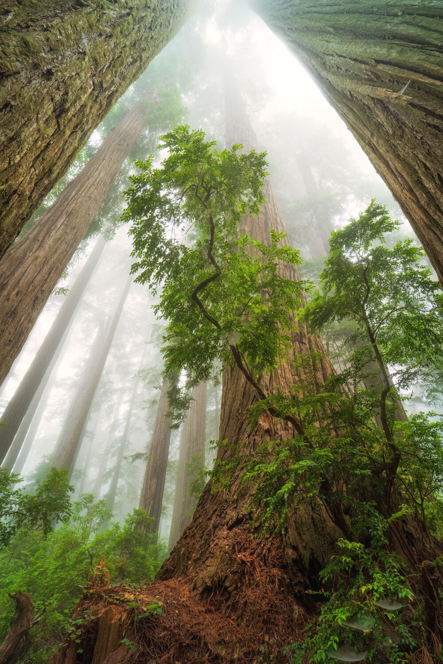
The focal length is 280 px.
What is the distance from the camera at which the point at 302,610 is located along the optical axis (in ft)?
5.77

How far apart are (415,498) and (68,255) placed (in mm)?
5690

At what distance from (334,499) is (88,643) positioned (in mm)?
1769

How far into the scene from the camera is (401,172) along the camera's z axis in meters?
1.57

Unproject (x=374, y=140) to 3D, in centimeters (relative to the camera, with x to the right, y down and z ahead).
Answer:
(104, -130, 190)

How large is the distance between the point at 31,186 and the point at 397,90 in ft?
6.79

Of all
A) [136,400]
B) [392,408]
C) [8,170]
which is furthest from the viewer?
[136,400]

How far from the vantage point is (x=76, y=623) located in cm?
175

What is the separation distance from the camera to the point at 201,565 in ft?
7.21

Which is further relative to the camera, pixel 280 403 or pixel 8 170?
pixel 280 403

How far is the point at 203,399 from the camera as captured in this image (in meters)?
12.2

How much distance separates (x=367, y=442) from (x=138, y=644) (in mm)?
1840

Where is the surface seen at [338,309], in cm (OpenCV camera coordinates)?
(104, -20, 249)

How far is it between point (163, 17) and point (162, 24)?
11cm

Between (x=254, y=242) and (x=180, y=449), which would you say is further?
(x=180, y=449)

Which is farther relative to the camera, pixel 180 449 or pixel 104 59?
pixel 180 449

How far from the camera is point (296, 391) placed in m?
2.39

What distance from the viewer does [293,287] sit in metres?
2.43

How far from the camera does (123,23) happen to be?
2236 millimetres

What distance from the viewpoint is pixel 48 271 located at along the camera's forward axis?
4.39m

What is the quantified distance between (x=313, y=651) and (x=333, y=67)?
422 centimetres

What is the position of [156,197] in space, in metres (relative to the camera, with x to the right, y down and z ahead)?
(-0.61, -1.26, 2.63)

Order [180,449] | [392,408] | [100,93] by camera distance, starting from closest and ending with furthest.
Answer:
[100,93] < [392,408] < [180,449]
